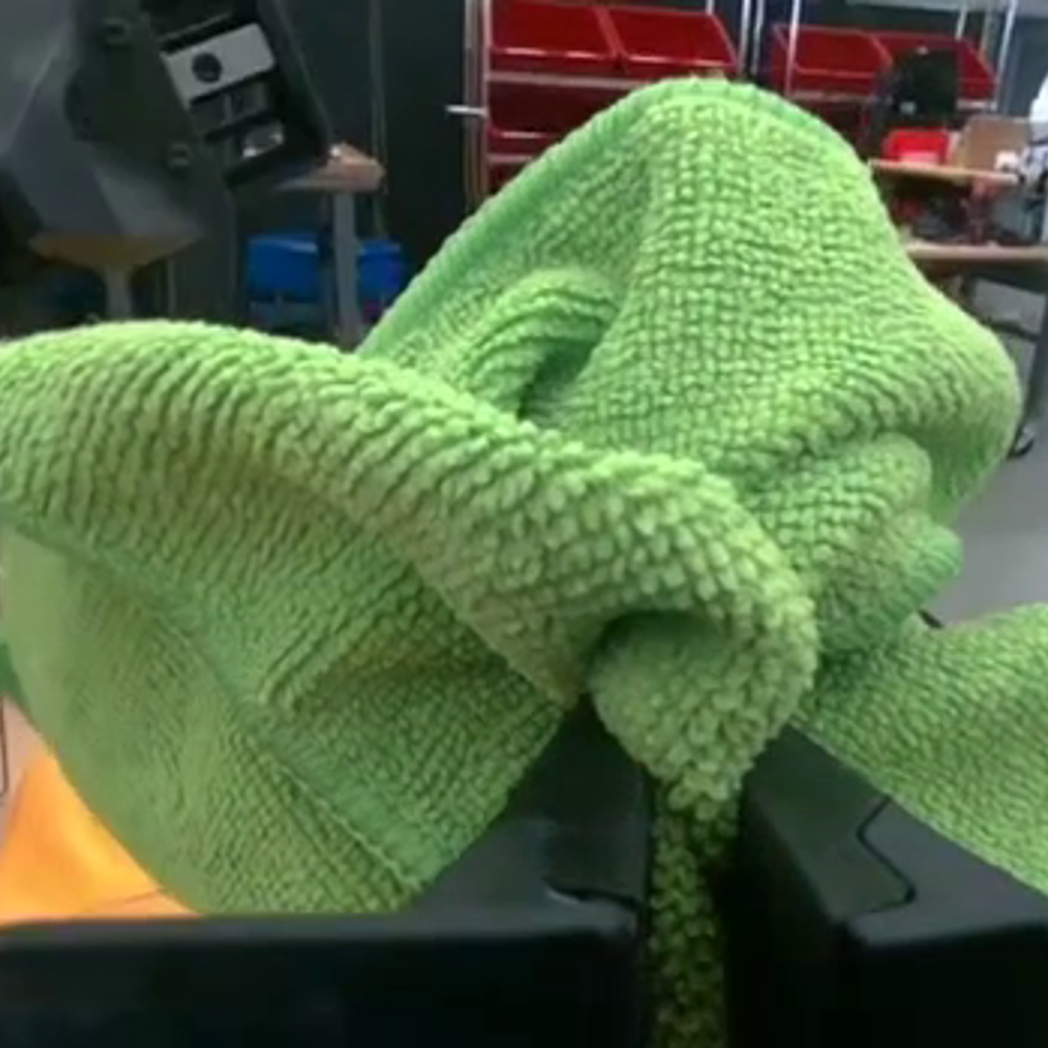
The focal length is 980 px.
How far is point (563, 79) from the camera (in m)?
3.992
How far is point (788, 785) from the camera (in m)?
0.078
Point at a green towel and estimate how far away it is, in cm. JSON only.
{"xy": [611, 490], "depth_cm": 8.1}
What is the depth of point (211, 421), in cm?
9.0
